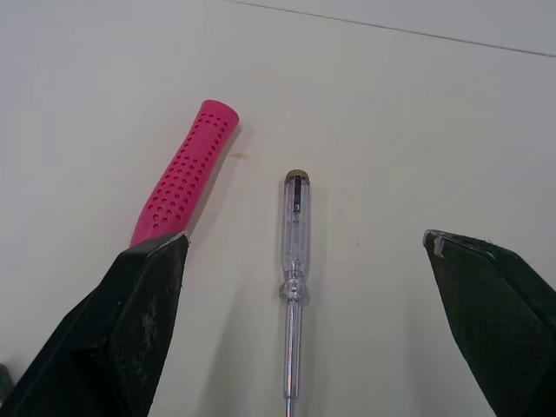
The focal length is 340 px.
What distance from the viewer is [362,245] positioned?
174 millimetres

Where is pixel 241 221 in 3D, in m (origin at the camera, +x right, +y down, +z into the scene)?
(-0.021, 0.005, 0.181)

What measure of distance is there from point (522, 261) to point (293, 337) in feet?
0.33

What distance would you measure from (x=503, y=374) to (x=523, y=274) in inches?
0.80

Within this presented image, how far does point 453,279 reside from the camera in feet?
0.29

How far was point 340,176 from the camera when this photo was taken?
200 mm

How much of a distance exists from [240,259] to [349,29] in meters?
0.23

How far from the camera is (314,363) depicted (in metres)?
0.14

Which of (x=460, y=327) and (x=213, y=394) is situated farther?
(x=213, y=394)

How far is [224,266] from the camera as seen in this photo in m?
0.17

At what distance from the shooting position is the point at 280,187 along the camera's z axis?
0.20 metres

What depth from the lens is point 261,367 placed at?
0.467 feet

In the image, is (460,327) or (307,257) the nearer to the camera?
(460,327)

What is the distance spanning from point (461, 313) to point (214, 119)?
0.543ft

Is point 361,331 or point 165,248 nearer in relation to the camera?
point 165,248

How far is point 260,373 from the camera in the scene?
0.14m

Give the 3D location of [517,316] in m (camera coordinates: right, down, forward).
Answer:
(0.044, 0.020, 0.064)
